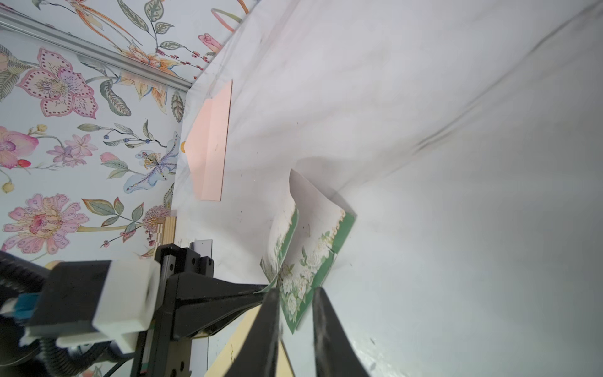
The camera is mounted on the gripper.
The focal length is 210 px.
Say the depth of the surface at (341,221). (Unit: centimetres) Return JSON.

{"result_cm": 17.8}

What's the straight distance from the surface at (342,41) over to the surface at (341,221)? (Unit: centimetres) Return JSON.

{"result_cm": 15.9}

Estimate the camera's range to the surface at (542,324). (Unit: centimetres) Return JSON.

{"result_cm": 9.3}

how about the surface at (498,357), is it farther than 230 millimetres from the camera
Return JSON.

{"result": false}

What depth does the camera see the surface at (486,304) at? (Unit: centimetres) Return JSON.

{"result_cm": 10.7}

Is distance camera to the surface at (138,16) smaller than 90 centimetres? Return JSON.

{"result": true}

